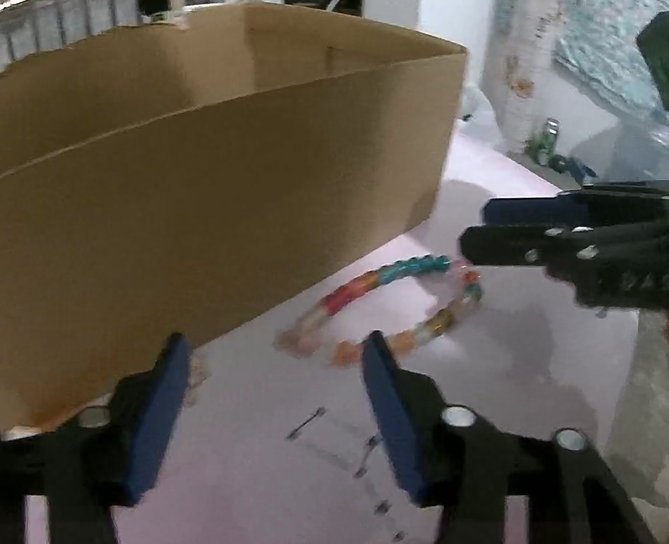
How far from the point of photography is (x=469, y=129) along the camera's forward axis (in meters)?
1.257

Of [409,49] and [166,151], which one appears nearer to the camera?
[166,151]

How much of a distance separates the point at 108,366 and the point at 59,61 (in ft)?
0.761

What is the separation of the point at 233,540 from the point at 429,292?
15.4 centimetres

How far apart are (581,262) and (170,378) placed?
0.132 metres

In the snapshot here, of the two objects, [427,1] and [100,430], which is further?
[427,1]

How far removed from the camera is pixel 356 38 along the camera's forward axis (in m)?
0.229

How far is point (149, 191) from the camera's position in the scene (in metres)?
0.111

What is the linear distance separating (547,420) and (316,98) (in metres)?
0.172

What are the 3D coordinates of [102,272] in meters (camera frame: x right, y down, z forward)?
(-0.076, 0.001, 0.116)

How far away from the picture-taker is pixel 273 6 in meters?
0.268

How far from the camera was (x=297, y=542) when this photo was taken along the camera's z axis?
120 millimetres

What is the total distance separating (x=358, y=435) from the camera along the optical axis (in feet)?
0.506

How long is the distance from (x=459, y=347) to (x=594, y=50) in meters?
1.592

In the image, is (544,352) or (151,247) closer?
(151,247)

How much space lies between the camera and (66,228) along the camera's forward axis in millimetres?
98

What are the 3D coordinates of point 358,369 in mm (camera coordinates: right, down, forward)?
(11, 44, 177)

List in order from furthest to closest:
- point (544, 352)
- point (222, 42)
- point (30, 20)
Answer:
point (30, 20) → point (222, 42) → point (544, 352)

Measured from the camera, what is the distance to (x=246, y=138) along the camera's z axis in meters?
0.123

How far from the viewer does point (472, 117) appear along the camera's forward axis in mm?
1308

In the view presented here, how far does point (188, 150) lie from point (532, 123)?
5.376ft

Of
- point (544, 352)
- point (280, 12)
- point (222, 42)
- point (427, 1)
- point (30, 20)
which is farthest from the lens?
point (30, 20)

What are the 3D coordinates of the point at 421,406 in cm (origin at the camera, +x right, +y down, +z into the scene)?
(2.0, 3.0, 8.6)
